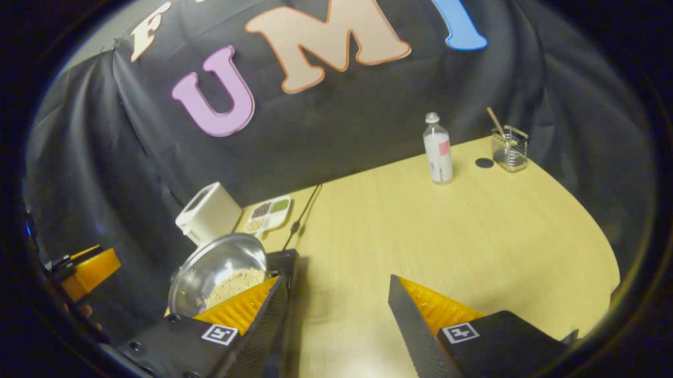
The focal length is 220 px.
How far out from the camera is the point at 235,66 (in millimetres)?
265

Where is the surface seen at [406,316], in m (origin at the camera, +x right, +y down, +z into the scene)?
(0.041, 0.084, 0.097)

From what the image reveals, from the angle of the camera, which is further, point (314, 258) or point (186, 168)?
point (186, 168)

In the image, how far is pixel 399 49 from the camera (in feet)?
0.84

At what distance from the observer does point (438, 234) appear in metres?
0.22

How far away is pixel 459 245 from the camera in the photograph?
197 mm

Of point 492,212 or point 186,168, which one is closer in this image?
point 492,212

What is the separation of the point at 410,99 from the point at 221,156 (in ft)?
1.22

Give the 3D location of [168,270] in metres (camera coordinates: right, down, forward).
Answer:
(-0.416, 0.224, 0.355)

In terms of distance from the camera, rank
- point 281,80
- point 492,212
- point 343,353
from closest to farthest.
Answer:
point 343,353, point 492,212, point 281,80

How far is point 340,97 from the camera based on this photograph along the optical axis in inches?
12.29

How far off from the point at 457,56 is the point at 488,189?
0.27 meters

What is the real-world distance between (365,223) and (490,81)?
39.2 cm

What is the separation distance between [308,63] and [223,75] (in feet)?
0.49

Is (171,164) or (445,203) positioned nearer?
(445,203)

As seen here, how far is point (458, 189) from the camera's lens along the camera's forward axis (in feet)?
0.88

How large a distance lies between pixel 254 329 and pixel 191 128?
41.1cm

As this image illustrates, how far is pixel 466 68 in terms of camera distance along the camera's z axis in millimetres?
266

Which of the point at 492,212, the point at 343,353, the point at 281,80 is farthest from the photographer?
the point at 281,80

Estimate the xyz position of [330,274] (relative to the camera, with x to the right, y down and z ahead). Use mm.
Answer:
(-8, 115, 230)

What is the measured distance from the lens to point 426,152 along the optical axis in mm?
275

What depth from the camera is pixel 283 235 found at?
1.057 feet

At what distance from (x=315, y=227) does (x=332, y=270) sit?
9.4 centimetres
